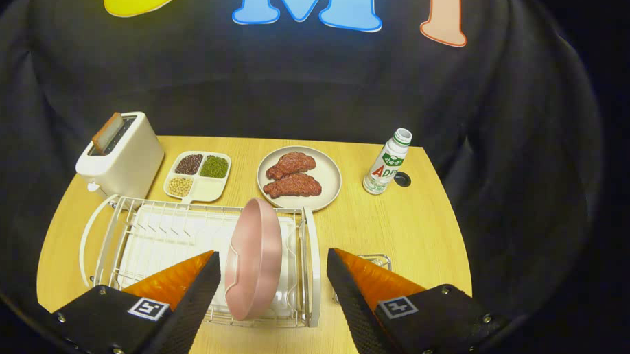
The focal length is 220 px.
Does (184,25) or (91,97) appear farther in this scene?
(91,97)

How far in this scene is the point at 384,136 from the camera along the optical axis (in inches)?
27.60

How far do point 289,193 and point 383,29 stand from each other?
1.683ft

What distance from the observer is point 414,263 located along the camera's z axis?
1.406ft

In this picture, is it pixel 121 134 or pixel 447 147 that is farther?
pixel 447 147

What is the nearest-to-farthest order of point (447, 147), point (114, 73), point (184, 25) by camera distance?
point (184, 25) < point (114, 73) < point (447, 147)

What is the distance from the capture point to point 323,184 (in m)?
0.545

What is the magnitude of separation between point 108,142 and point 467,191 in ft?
3.825

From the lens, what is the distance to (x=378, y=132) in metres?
0.685

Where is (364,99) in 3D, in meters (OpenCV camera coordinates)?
(0.144, -0.242, 0.585)

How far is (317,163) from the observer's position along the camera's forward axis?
23.22 inches

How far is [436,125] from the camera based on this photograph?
0.686 metres

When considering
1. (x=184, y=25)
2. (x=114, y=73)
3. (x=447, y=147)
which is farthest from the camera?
(x=447, y=147)

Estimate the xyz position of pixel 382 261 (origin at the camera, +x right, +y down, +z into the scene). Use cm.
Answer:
(14.6, 19.9, 42.5)

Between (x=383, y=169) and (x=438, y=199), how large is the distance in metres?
0.244

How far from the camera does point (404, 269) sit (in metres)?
0.415

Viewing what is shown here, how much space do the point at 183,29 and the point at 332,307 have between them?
0.761 metres

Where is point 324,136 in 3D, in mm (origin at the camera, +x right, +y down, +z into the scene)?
(33, -143, 681)

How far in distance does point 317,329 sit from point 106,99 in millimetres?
902

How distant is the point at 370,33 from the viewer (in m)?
0.427

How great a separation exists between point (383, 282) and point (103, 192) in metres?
0.526

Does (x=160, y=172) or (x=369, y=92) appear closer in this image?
(x=160, y=172)

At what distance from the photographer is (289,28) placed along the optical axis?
40.8 centimetres
